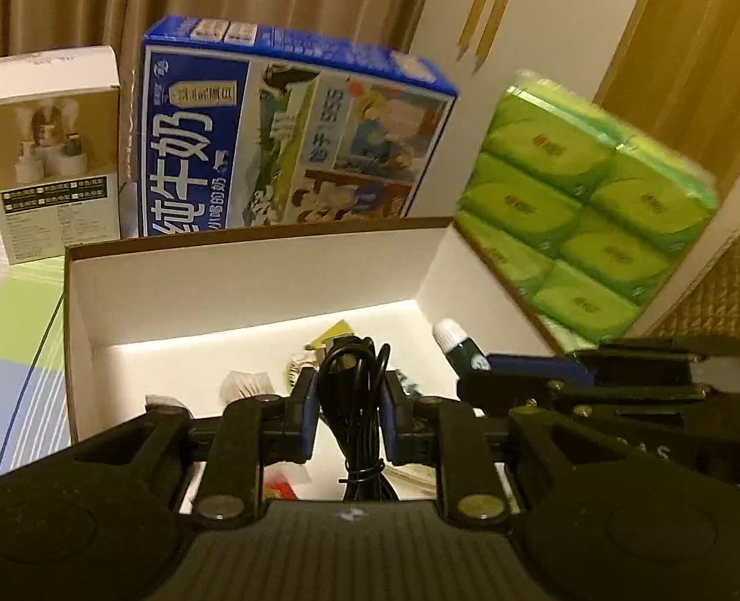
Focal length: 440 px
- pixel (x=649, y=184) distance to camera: 37.3 cm
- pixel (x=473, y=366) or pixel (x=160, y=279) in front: pixel (x=473, y=366)
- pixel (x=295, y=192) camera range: 41.3 cm
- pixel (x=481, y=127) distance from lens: 79.1 cm
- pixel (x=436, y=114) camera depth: 37.3 cm
